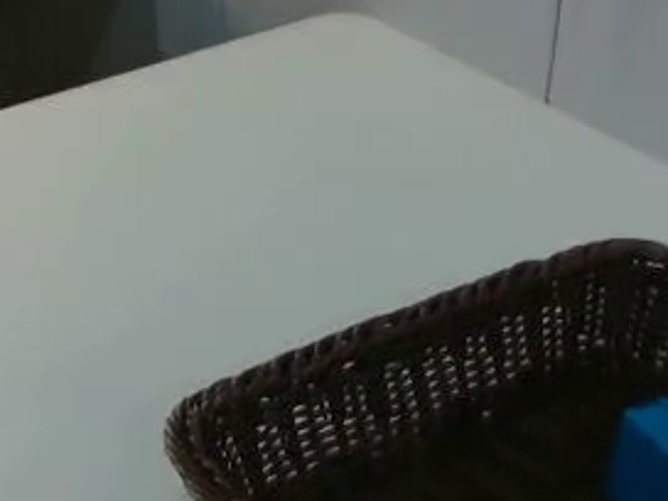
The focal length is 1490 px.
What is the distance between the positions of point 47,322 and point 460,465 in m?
0.253

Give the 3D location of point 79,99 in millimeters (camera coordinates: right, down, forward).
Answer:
(-176, -104, 1049)

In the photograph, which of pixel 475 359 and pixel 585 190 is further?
pixel 585 190

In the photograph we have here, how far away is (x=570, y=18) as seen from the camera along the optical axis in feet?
3.330

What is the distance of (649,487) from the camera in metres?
0.640

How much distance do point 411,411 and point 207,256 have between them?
0.715 ft

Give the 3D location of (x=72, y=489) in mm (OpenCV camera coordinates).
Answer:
(-123, 112, 692)

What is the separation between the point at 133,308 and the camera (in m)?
0.828

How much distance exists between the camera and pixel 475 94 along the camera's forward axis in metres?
1.070

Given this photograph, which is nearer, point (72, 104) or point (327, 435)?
point (327, 435)

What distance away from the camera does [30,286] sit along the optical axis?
2.770ft

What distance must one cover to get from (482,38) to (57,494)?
52.8 cm

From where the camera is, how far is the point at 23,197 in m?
0.931

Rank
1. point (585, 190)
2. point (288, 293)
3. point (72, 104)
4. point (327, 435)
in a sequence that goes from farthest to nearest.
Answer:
1. point (72, 104)
2. point (585, 190)
3. point (288, 293)
4. point (327, 435)

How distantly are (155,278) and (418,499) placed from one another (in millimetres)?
248

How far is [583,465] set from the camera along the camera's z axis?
0.700m

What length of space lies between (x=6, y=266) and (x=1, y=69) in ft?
2.663

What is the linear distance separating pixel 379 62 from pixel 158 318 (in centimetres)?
36.2

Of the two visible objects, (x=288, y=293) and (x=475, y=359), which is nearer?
(x=475, y=359)

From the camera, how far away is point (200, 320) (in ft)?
2.690

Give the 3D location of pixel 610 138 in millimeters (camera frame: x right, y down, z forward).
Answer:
(182, -72, 1017)

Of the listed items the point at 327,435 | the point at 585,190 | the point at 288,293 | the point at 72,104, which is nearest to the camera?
the point at 327,435

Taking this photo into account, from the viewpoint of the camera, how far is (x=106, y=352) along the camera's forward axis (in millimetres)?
790
